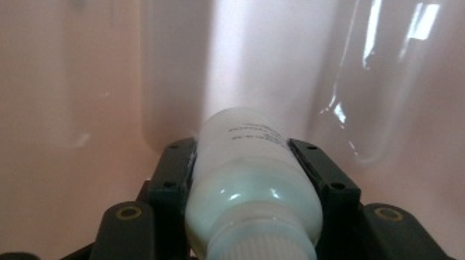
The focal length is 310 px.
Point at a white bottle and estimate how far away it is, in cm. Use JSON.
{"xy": [254, 207], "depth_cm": 6.5}
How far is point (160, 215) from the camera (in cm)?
7.5
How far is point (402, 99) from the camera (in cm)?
16.1
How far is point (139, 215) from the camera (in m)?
0.069
